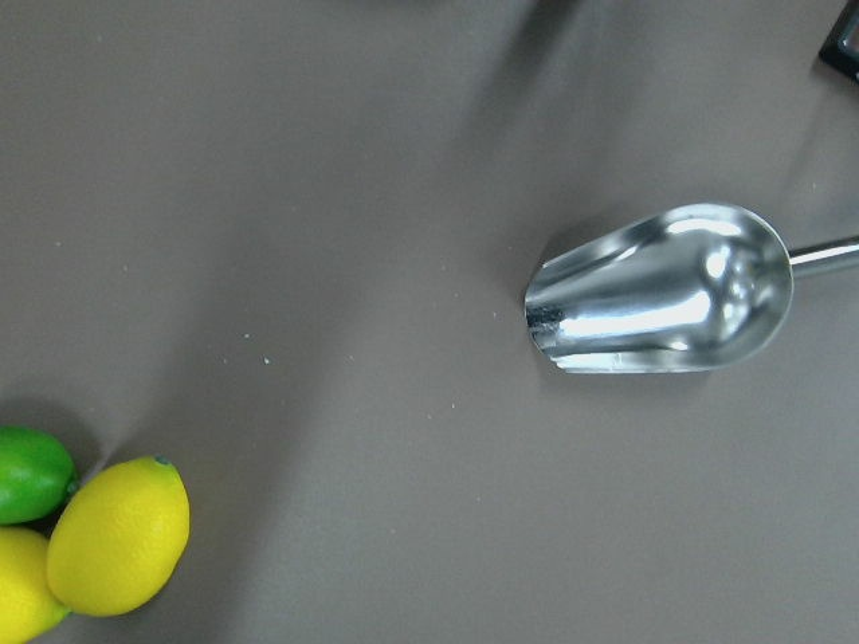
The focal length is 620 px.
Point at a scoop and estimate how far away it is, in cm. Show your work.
Position in the image: (685, 289)
Edge pixels: (689, 206), (695, 371)
Span in the image = sqrt((695 - 689)^2 + (371 - 206)^2) = 165 px
Actual span ≈ 9.6 cm
Depth = focal length * actual span / span in the image = 620 * 9.6 / 165 = 36.1 cm
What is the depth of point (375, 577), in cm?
38.2
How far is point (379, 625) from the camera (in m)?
0.38
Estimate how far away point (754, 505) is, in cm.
39.8
